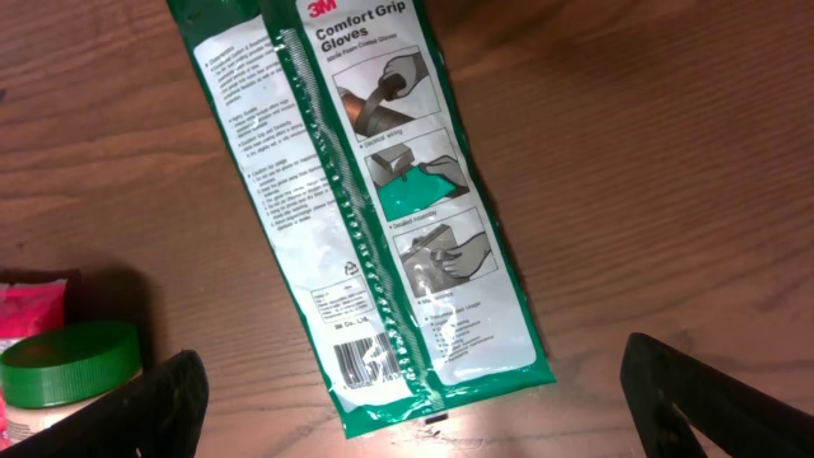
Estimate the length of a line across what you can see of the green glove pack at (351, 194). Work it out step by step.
Real size: about 12.9 cm
Edges: (264, 227), (469, 150)
Size in pixels = sqrt((469 - 264)^2 + (227 - 150)^2) = 219 px
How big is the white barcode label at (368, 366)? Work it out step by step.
Real size: about 3.0 cm
Edges: (361, 339), (373, 384)
Size in pixels = sqrt((373 - 361)^2 + (384 - 339)^2) = 47 px
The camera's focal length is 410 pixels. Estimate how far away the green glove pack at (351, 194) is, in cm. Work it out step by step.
Depth = focal length * real size / size in pixels = 410 * 12.9 / 219 = 24.2 cm
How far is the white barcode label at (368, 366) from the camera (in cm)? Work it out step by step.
Depth = focal length * real size / size in pixels = 410 * 3.0 / 47 = 26.2 cm
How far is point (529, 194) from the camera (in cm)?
24.3
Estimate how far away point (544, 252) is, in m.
0.248
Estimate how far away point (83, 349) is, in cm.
24.1
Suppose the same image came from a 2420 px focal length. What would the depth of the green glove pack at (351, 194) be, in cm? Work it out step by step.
Depth = focal length * real size / size in pixels = 2420 * 12.9 / 219 = 142.5 cm
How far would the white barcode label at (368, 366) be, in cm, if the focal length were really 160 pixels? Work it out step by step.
Depth = focal length * real size / size in pixels = 160 * 3.0 / 47 = 10.2 cm
